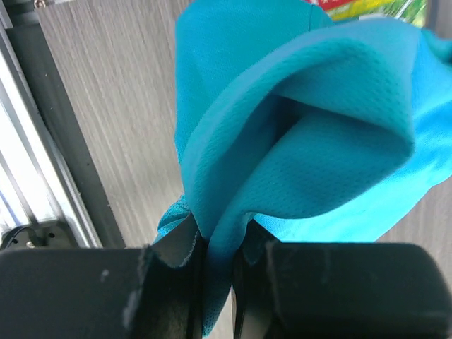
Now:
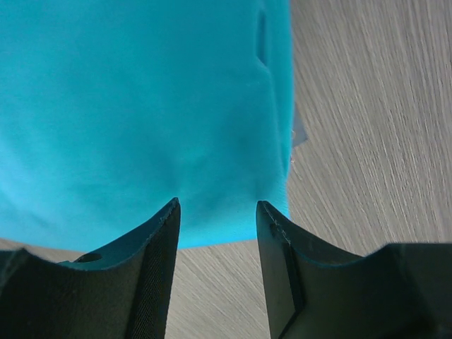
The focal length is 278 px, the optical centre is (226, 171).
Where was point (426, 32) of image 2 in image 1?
out of view
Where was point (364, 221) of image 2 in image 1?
hidden
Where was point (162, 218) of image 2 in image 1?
on the gripper
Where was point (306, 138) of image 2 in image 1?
hidden
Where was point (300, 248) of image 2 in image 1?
on the gripper
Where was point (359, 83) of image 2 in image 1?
out of view
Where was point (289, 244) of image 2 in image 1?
on the gripper
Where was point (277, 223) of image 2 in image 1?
on the gripper
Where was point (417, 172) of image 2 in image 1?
out of view
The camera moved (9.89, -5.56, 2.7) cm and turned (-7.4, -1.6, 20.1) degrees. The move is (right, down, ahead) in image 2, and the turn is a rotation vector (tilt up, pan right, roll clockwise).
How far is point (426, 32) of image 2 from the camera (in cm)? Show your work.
Same point in image 1: out of view, so can't triangulate
Estimated depth: about 19.9 cm
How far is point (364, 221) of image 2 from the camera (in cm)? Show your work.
Same point in image 1: hidden, so can't triangulate
Estimated depth: about 27.7 cm
